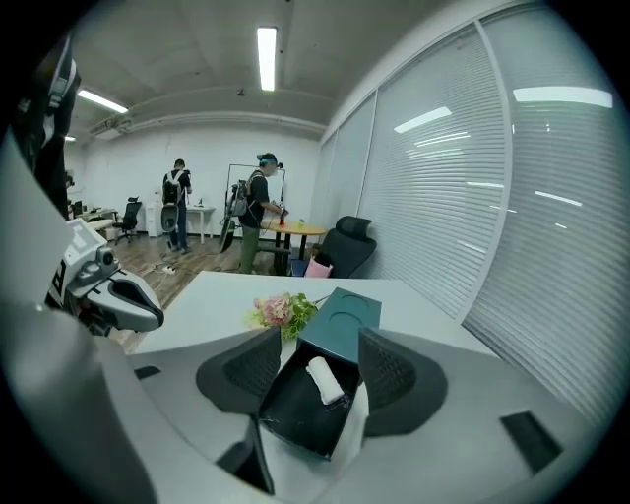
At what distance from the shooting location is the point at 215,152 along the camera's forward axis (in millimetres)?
2755

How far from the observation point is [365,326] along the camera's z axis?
32.0 centimetres

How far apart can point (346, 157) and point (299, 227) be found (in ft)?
3.740

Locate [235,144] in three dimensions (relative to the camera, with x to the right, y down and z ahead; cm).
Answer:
(-192.8, -263.0, 281.4)

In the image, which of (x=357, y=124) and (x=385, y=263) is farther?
(x=357, y=124)

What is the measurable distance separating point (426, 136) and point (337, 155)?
5.582 ft

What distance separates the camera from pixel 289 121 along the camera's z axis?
2.494 meters

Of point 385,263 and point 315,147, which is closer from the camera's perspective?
point 385,263

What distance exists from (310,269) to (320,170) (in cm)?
267.9

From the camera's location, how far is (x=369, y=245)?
104.4 cm

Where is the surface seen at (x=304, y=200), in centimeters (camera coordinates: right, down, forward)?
(-29.4, -132.8, 352.3)

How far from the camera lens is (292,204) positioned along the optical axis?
3.502 meters

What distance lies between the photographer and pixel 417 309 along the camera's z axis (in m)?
0.521

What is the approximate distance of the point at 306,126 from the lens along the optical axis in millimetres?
2648

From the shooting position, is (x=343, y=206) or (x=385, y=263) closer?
(x=385, y=263)

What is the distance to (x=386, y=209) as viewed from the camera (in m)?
0.992

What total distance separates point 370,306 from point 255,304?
0.312 m
